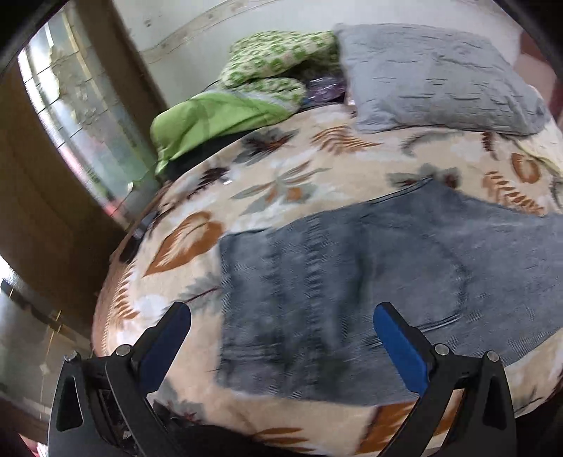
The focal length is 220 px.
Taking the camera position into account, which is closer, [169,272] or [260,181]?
[169,272]

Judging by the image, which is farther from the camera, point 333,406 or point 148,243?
point 148,243

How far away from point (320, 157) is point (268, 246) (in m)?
0.258

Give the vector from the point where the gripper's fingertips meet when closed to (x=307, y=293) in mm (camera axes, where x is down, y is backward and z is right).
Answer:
(10, -50, 23)

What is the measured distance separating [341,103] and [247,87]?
0.283 m

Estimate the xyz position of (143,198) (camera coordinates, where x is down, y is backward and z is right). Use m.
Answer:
(-0.193, -0.812, -0.610)

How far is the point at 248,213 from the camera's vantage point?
34.3 centimetres

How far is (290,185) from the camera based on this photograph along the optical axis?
360 millimetres

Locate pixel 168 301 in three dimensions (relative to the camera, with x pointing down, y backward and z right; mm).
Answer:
(85, -270, -160)

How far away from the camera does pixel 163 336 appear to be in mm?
77

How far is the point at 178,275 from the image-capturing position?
29.5 cm

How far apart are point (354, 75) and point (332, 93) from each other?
0.144m

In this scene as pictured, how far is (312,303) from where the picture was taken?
0.175 meters

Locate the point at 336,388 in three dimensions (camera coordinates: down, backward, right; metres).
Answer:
(0.112, -0.134, 0.043)

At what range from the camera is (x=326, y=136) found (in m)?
0.440

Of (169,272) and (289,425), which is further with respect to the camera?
(169,272)

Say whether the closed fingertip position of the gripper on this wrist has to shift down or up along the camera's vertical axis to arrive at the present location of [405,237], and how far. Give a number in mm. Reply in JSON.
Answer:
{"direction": "up", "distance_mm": 39}

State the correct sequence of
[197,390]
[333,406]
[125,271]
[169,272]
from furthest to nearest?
[125,271] → [169,272] → [197,390] → [333,406]

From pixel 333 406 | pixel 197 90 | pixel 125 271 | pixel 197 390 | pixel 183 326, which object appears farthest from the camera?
pixel 197 90

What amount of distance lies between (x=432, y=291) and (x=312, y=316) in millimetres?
116

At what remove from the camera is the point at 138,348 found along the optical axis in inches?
2.50

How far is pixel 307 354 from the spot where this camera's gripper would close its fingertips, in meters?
0.067

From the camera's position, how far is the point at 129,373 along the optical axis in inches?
1.95

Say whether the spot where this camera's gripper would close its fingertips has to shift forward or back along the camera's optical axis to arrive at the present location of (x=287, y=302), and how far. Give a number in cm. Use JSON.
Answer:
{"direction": "forward", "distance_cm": 5.3}

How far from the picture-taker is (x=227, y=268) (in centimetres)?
22.4

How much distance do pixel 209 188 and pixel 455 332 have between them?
477 mm

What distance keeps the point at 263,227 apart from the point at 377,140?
0.316m
